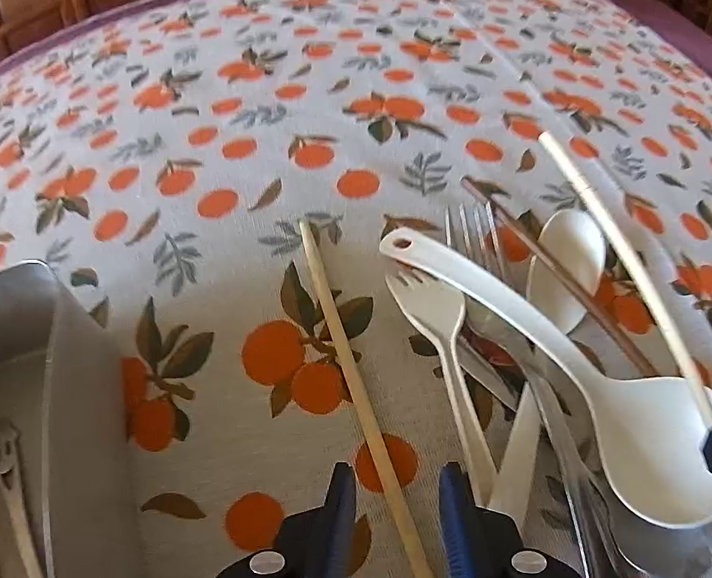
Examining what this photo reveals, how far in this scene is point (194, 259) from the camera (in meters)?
0.199

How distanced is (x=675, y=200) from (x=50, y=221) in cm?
37.5

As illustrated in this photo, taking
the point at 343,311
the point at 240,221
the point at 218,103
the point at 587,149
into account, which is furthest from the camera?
the point at 218,103

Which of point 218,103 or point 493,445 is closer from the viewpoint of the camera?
point 493,445

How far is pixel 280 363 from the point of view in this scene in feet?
0.549

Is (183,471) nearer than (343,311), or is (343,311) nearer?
(183,471)

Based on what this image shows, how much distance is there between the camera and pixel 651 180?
0.774 feet

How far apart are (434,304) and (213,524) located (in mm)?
109

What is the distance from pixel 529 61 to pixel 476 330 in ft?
0.891

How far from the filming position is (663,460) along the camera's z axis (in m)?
0.128

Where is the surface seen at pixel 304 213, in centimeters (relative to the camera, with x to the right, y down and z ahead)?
(-2.4, -3.6, 21.3)

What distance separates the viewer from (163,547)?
0.127m

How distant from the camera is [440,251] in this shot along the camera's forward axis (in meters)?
0.174

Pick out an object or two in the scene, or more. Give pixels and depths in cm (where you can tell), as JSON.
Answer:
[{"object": "tablecloth", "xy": [326, 85], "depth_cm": 28.6}, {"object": "smiley-handled utensil", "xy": [12, 490]}, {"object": "chopstick", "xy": [378, 445], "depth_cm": 14.6}]

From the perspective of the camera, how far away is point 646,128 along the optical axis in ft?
0.897

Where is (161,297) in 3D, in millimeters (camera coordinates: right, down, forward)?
(-86, 1, 187)

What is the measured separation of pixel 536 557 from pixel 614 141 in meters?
0.279

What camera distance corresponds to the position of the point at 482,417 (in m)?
0.152
